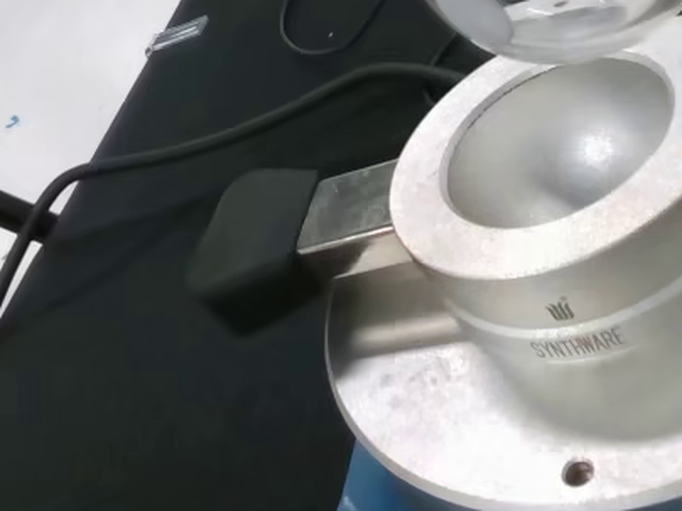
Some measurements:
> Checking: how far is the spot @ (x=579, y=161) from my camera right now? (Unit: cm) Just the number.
22.1
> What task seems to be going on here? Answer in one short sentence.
Clear glassware seems to be being placed into or lifted out of a rounded metal holder.
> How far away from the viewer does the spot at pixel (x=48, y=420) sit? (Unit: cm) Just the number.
46.0
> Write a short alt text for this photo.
Lab metal block with a round hollow beside a black surface
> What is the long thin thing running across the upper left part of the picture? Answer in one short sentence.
It is a black cable.
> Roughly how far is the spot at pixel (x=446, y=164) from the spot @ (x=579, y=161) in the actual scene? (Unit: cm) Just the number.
2.9
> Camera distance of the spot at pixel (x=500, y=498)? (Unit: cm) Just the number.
19.3
